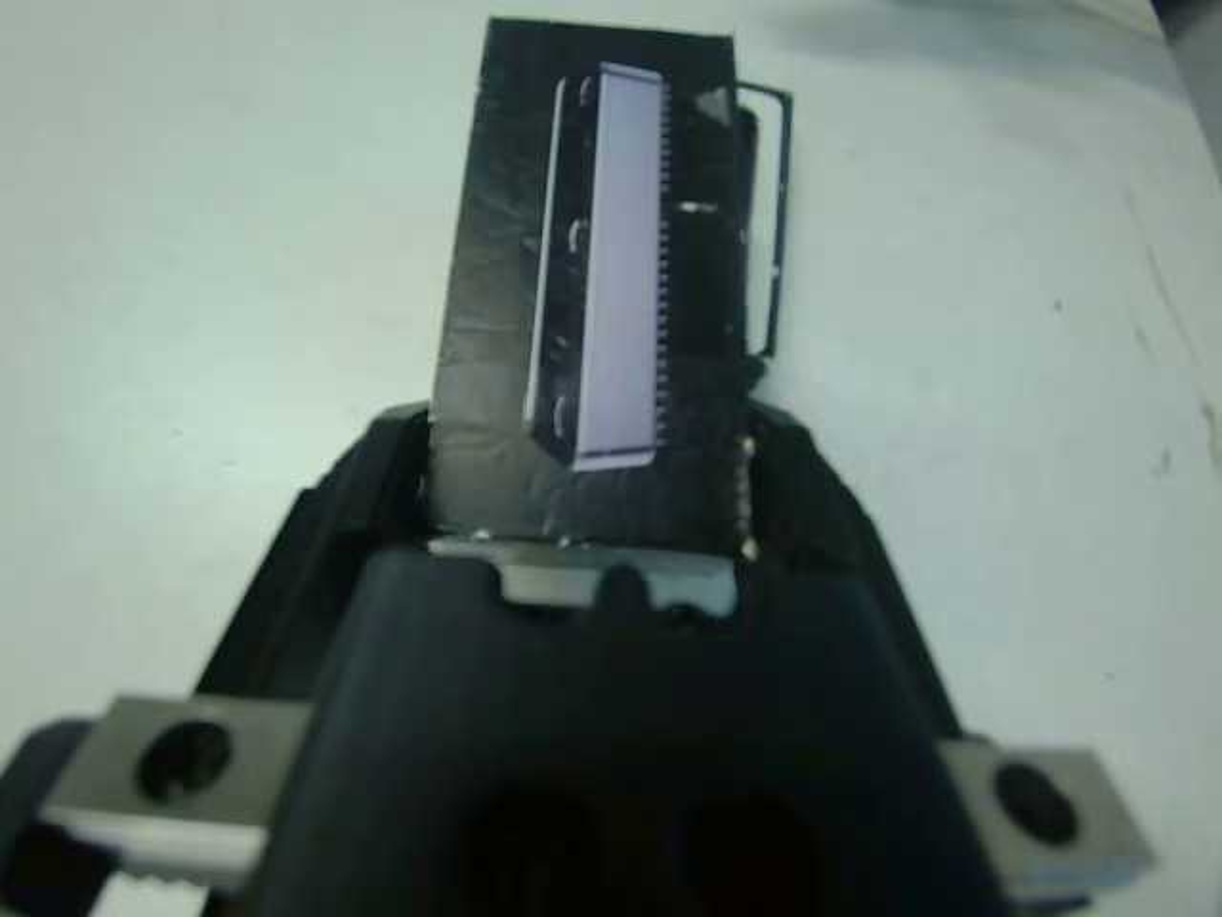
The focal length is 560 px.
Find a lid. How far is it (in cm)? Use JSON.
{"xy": [592, 287], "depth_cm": 10.5}
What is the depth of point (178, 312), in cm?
15.5
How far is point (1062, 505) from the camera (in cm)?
16.3
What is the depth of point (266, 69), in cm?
19.2
